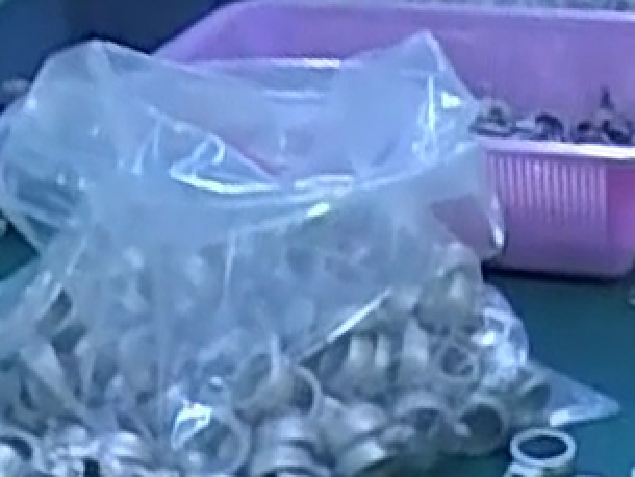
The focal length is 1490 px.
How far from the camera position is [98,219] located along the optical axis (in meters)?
0.493

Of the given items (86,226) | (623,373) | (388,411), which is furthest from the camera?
(623,373)

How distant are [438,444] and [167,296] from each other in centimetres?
12.1

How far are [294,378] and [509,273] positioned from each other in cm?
19.0

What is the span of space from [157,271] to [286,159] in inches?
3.83

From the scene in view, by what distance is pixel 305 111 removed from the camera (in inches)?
25.81

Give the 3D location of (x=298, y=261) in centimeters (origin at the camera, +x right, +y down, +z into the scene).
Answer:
(-0.7, 0.9, 59.4)

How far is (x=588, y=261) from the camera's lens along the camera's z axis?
695 millimetres

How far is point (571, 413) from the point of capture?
23.64 inches

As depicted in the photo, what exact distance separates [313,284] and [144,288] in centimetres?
6.6

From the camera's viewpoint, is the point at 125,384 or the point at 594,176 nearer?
the point at 125,384

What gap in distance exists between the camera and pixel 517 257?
0.705 meters

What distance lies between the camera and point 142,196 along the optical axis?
481 millimetres

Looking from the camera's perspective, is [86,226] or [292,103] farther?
[292,103]

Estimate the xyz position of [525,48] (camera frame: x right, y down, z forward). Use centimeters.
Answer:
(12.0, -11.0, 85.4)

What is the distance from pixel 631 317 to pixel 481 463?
5.02 inches

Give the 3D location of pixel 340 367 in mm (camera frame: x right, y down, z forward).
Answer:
(9, 49, 571)

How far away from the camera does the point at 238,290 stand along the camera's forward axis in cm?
59.6

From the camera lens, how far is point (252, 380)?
0.555m

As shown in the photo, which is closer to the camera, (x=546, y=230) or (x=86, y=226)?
(x=86, y=226)

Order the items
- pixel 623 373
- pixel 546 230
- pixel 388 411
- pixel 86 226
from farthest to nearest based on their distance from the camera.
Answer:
pixel 546 230 > pixel 623 373 > pixel 388 411 > pixel 86 226

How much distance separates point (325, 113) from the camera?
661 millimetres

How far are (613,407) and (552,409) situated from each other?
0.084 ft
